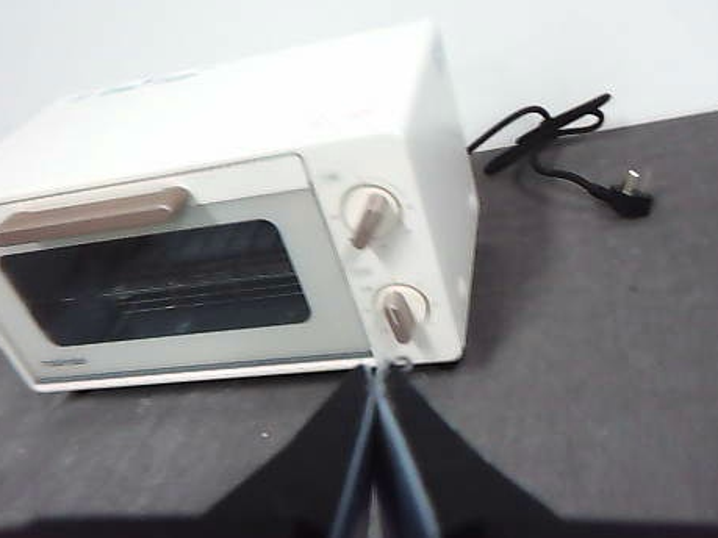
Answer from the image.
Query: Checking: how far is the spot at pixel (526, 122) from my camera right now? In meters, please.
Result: 0.768 m.
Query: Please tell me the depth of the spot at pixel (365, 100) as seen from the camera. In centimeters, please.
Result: About 44.2 cm from the camera.
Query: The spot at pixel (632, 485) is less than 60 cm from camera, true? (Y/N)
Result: Y.
